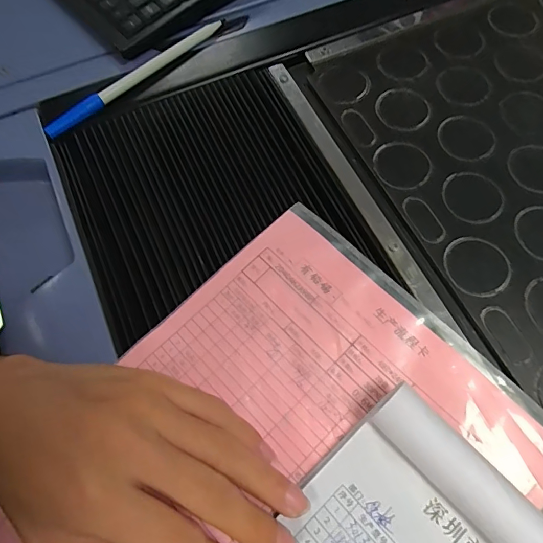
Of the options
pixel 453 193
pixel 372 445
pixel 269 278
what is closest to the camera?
pixel 372 445

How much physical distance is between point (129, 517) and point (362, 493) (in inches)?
4.34

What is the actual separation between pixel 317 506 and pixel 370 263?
0.139 meters

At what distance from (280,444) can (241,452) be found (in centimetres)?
3.1

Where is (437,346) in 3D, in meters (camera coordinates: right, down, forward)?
(0.096, 0.043, 0.237)

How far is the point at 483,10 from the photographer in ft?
1.181

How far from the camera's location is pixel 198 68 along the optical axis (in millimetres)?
338

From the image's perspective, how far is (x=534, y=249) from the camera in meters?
0.269

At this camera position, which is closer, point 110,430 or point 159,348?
point 110,430

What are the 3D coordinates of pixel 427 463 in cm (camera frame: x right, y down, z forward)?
(7.4, 9.1, 19.5)

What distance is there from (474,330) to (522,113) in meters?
0.183

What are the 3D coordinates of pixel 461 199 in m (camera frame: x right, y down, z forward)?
(0.132, -0.050, 0.284)

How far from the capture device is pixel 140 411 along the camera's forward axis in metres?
0.182

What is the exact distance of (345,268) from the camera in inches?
10.05

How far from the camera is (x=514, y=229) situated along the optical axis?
0.274 metres

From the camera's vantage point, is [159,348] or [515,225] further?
[515,225]

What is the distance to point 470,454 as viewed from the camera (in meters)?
0.190

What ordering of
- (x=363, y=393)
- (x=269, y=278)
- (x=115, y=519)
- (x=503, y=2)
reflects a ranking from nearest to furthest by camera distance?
(x=115, y=519)
(x=363, y=393)
(x=269, y=278)
(x=503, y=2)

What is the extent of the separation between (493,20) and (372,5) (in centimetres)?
10.5

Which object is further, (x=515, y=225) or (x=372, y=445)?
(x=515, y=225)

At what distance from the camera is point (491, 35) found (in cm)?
34.9

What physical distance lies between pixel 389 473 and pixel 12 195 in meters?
0.332

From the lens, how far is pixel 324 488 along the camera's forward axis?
0.670 ft
